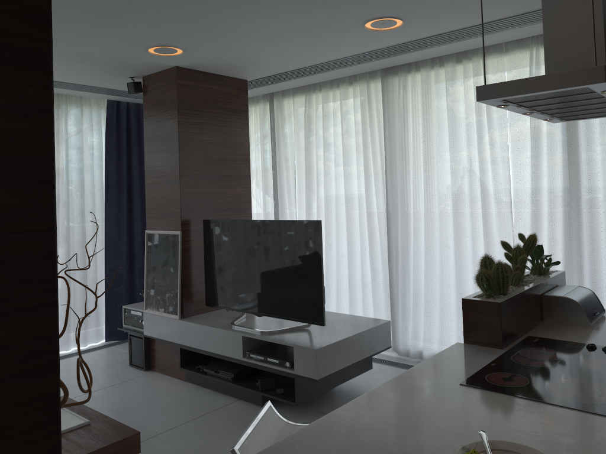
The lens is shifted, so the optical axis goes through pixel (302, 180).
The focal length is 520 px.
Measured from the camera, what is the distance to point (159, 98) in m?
4.42

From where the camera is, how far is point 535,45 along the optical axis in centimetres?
382

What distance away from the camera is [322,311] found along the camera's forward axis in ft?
11.4

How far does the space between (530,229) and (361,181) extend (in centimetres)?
156

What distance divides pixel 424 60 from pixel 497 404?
3.27 m

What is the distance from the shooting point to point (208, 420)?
3439 millimetres

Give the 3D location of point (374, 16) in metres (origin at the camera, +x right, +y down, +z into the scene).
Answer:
(0.44, -1.02, 3.25)

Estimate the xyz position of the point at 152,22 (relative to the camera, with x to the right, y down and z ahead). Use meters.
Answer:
(-0.92, -0.97, 3.21)

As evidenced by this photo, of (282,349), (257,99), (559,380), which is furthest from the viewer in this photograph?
(257,99)

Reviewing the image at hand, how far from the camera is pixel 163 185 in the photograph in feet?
14.4

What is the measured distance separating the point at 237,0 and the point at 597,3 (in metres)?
1.77

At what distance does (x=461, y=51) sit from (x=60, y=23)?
2.88 m

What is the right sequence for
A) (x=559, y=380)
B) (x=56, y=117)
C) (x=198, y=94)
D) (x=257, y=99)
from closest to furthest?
(x=559, y=380)
(x=198, y=94)
(x=56, y=117)
(x=257, y=99)

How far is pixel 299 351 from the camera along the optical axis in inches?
131

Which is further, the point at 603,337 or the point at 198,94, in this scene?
the point at 198,94

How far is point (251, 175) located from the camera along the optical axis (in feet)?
19.2

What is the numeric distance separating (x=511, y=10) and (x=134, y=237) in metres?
4.36

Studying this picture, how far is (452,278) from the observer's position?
4314mm

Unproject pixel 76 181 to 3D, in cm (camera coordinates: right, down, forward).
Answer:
(-231, 1, 531)

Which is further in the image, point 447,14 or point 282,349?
point 282,349

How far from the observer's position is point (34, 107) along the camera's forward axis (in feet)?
0.96

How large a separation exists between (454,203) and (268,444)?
292 centimetres

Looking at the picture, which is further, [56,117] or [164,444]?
[56,117]
